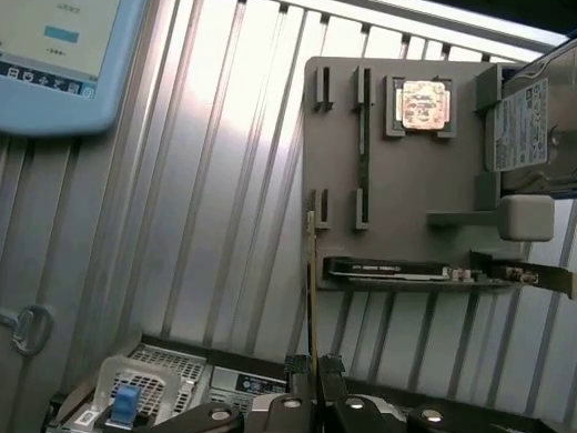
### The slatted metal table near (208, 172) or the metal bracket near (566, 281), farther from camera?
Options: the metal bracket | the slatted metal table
the slatted metal table

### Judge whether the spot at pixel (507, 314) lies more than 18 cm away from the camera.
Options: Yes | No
Yes

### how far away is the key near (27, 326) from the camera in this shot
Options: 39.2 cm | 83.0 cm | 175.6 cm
39.2 cm

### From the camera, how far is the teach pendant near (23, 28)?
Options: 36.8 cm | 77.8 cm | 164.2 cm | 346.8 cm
36.8 cm

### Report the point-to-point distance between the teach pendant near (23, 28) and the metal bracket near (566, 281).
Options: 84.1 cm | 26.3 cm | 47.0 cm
47.0 cm

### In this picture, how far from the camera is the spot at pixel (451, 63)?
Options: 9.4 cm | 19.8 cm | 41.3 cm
41.3 cm

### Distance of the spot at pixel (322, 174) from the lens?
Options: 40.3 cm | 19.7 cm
40.3 cm

